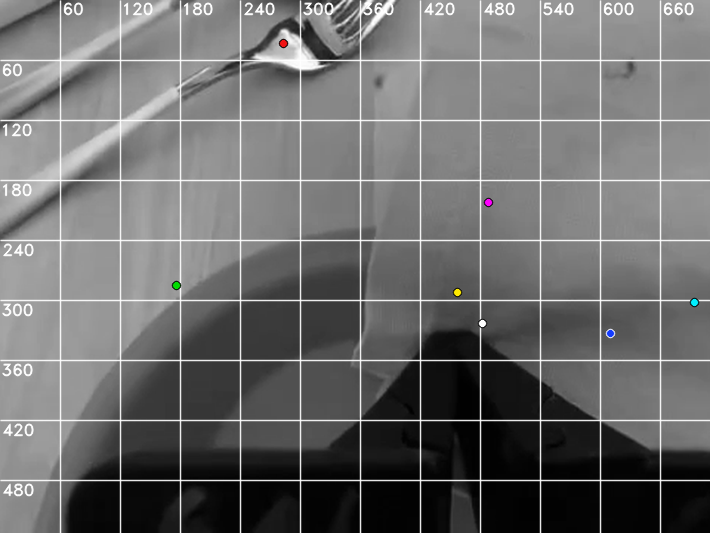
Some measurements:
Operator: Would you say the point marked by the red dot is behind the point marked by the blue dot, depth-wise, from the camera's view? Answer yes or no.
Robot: Yes.
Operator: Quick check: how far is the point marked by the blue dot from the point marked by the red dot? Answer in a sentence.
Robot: The estimated distance from the point marked by the red dot to the point marked by the blue dot is 11.4 cm.
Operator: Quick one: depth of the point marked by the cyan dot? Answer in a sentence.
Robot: The depth at the point marked by the cyan dot is 10.0 cm.
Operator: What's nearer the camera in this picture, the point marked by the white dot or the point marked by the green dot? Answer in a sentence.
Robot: Of the point marked by the white dot and the point marked by the green dot, the camera is closer to the point marked by the white dot.
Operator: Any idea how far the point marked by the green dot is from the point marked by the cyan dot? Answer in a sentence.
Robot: Measured in 3D, the distance from the point marked by the green dot to the point marked by the cyan dot is 12.4 cm.
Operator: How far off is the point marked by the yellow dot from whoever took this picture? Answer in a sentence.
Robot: From the viewpoint of this photo, the point marked by the yellow dot is 10.3 cm away.
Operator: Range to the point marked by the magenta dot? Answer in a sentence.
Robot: The picture puts the point marked by the magenta dot at a depth of 10.5 cm.
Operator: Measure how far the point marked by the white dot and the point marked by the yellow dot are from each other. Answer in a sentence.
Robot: The segment joining the point marked by the white dot and the point marked by the yellow dot has a length of 0.9 cm.
